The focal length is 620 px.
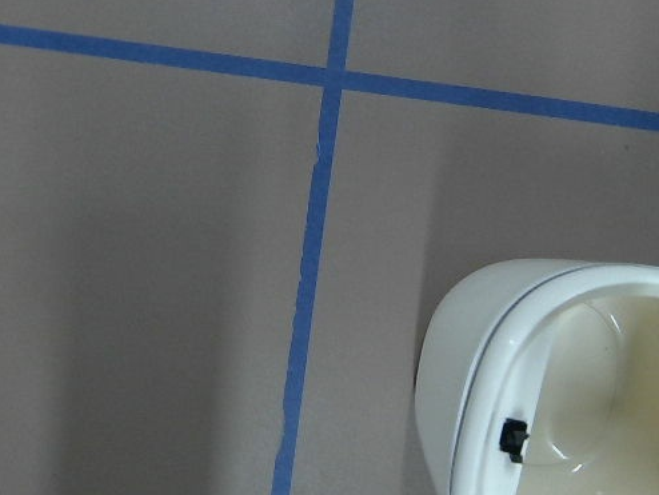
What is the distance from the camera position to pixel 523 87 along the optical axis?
33.4 centimetres

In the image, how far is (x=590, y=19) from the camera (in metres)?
0.333

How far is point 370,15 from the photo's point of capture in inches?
13.06

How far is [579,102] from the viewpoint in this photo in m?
0.335

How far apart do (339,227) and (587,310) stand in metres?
0.141

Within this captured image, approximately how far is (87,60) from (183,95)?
54 mm

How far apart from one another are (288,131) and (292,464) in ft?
0.599

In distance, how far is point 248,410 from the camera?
0.339 metres

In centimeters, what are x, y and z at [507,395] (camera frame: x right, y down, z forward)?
(5.9, 4.9, 20.4)

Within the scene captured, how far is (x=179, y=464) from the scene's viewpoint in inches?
13.35

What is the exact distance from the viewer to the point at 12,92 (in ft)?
1.085

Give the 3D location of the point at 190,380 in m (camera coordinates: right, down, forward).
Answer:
(-0.076, 0.073, 0.338)

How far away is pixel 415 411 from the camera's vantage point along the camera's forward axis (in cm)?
34.1

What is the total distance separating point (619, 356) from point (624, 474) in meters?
0.062

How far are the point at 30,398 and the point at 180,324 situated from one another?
0.090 meters

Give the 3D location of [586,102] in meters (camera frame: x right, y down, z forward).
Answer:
(0.141, -0.080, 0.335)

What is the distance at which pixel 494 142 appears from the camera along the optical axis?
33.5cm

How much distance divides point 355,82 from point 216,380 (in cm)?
17.9
